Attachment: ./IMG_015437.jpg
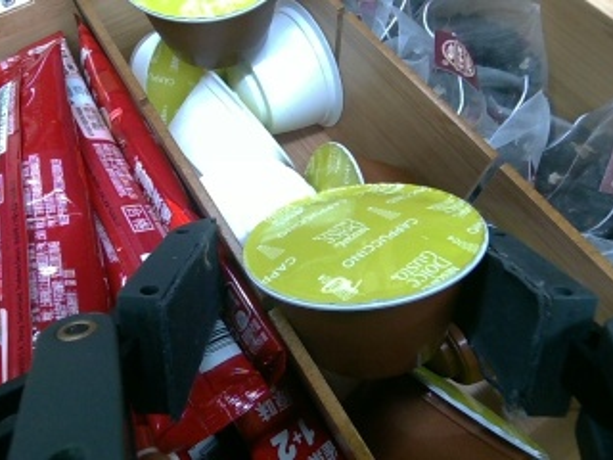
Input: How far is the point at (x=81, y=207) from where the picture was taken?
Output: 10.3 centimeters
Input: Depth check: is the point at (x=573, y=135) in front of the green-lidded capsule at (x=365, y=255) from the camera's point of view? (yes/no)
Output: No
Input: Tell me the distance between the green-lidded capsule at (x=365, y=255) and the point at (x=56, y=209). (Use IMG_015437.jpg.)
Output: 7.6 centimeters
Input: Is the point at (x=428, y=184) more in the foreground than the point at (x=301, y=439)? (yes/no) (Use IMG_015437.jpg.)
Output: No
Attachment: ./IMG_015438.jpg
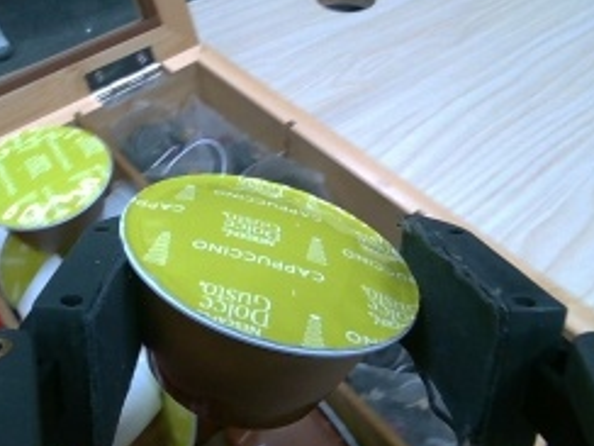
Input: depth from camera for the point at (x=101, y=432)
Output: 7.1 centimeters
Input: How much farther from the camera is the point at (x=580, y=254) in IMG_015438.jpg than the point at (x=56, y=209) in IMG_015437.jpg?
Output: 19.3 centimeters
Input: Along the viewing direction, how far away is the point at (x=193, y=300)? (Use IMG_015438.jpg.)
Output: 7.7 centimeters
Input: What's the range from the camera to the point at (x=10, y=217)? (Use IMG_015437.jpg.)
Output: 9.7 centimeters
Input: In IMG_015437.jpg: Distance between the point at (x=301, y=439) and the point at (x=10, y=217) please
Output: 9.1 centimeters
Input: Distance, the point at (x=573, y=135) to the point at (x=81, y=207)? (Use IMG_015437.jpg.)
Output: 15.1 centimeters
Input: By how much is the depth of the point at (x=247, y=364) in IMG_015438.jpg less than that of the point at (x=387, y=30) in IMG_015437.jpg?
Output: 6.8 centimeters
